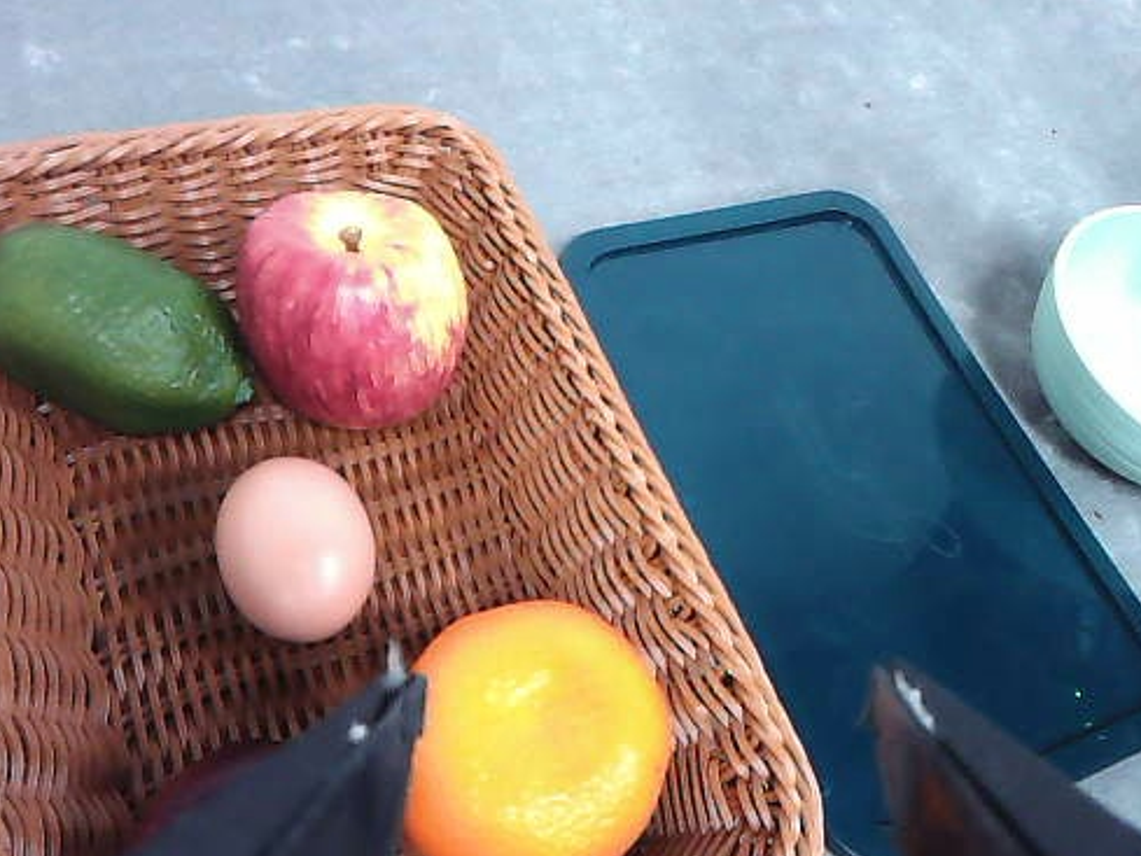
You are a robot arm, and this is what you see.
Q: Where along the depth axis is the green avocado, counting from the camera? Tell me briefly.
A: Maybe 30.9 cm.
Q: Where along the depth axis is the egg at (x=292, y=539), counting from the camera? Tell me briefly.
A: Maybe 30.1 cm.
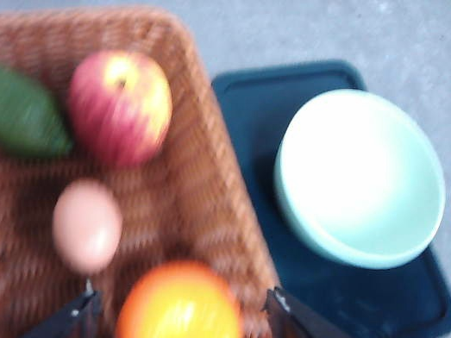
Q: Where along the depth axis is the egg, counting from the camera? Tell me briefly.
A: Maybe 25.2 cm.
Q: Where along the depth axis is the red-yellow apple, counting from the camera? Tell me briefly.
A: Maybe 25.1 cm.
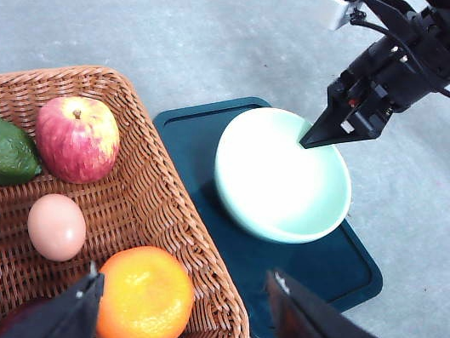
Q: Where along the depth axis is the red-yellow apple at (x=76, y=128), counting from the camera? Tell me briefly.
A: Maybe 31.6 cm.
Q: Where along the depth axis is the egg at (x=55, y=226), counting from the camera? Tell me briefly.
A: Maybe 30.1 cm.
